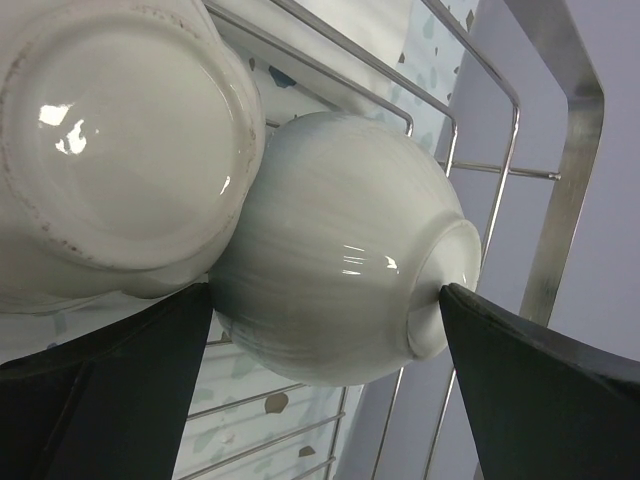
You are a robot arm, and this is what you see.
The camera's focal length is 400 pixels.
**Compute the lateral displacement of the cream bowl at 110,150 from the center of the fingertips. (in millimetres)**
40 mm left

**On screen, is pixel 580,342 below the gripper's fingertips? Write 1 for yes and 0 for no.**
1

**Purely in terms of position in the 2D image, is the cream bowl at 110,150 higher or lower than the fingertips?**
higher

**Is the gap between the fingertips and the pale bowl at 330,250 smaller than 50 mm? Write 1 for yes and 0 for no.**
1

